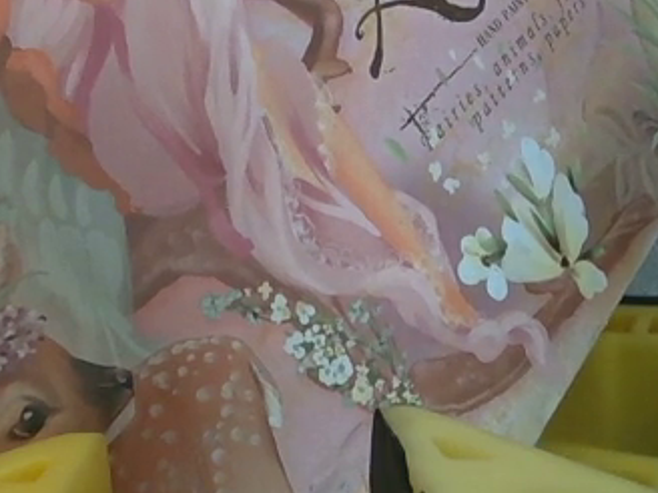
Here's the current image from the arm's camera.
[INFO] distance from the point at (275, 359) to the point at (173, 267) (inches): 0.9
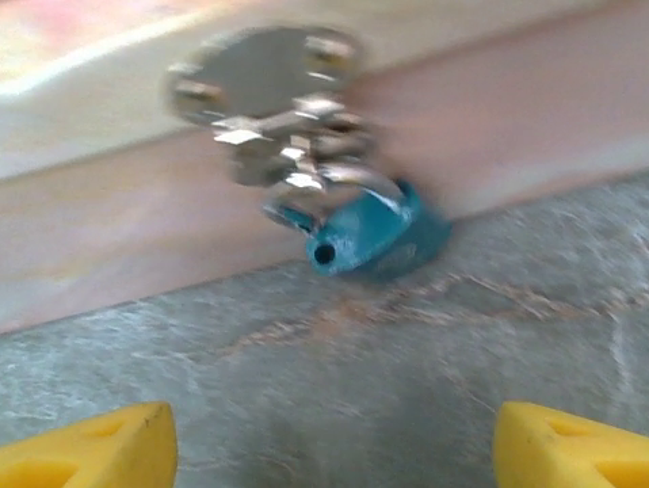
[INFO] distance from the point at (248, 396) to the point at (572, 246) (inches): 3.3
